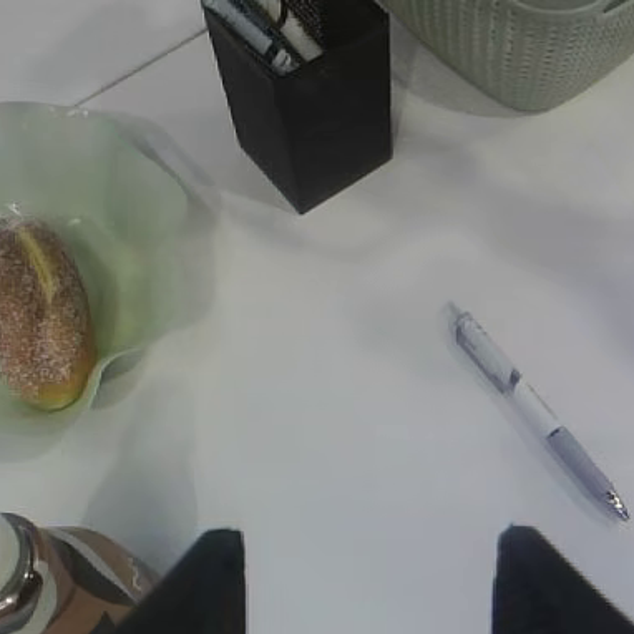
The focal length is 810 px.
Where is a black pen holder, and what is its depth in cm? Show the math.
Position in the image: (314, 123)
Edges: (230, 113), (389, 99)
Apparent size = sqrt((389 - 230)^2 + (113 - 99)^2) = 160 px
Physical size ≈ 9.7 cm
Depth = focal length * physical size / apparent size = 810 * 9.7 / 160 = 49.1 cm
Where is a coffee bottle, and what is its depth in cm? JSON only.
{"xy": [48, 590], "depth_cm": 29.1}
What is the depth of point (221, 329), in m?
0.47
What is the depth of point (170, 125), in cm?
54.0
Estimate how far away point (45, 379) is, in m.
0.42
